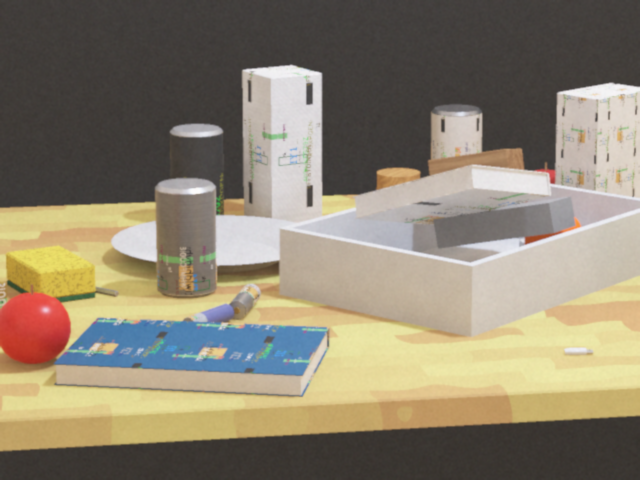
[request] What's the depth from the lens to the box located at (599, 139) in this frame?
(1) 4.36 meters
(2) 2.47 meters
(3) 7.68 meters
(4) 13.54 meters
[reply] 2
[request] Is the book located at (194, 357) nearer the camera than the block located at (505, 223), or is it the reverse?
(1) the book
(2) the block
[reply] 1
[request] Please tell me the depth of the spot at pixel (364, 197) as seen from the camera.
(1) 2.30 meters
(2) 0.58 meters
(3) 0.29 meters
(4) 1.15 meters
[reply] 1
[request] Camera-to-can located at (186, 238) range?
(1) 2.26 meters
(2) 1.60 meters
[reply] 1
